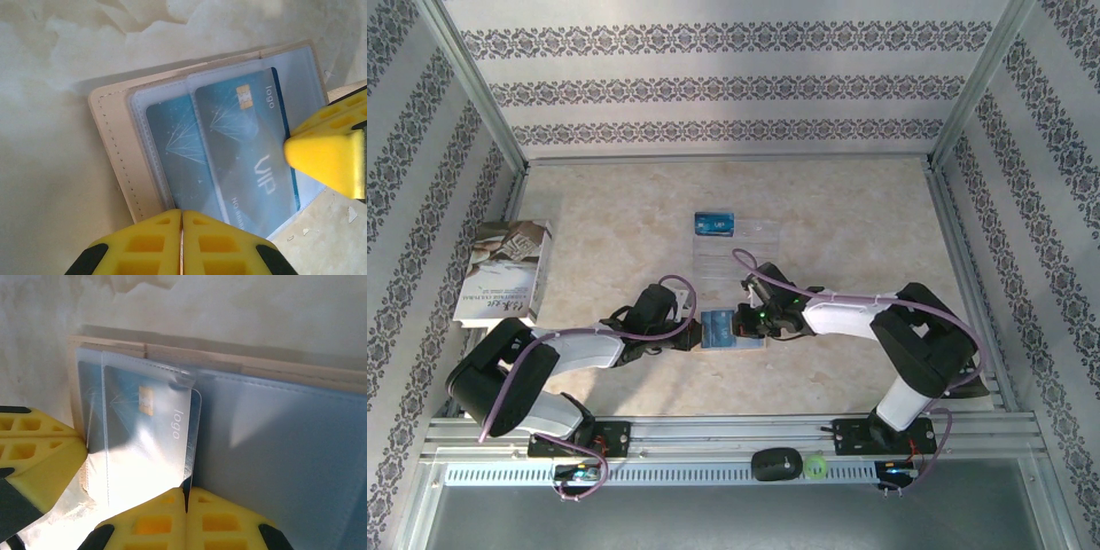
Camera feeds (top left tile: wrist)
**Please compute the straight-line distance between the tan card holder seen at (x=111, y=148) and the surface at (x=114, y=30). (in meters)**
0.051 metres.

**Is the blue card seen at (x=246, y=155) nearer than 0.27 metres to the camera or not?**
Yes.

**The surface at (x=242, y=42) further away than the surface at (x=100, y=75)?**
Yes.

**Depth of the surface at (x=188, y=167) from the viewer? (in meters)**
0.098 metres.

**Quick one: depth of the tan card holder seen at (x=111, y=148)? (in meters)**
0.087 metres.

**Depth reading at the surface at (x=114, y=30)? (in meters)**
0.096 metres.

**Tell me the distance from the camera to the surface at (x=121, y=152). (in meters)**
0.088 metres.

